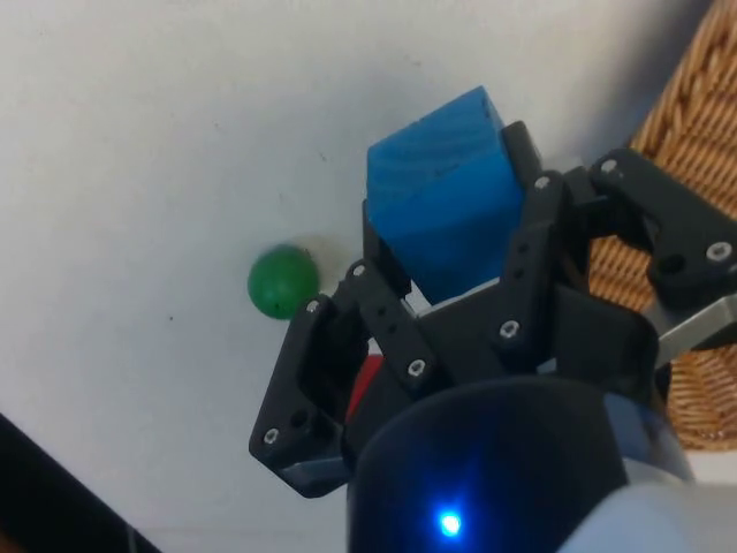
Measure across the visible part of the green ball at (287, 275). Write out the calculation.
Actual span ≈ 4.3 cm
Endpoints: (256, 305), (309, 256)
Span in pixels = √((309 - 256)² + (305 - 256)²) = 72 px
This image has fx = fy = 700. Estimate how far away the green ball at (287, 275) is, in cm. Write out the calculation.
Depth = focal length · actual span / span in pixels = 700 · 4.3 / 72 = 41.8 cm
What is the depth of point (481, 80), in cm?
35.6
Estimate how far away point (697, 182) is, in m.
0.38
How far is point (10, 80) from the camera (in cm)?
36.3
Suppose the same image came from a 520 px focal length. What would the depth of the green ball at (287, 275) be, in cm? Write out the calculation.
Depth = focal length · actual span / span in pixels = 520 · 4.3 / 72 = 31.1 cm
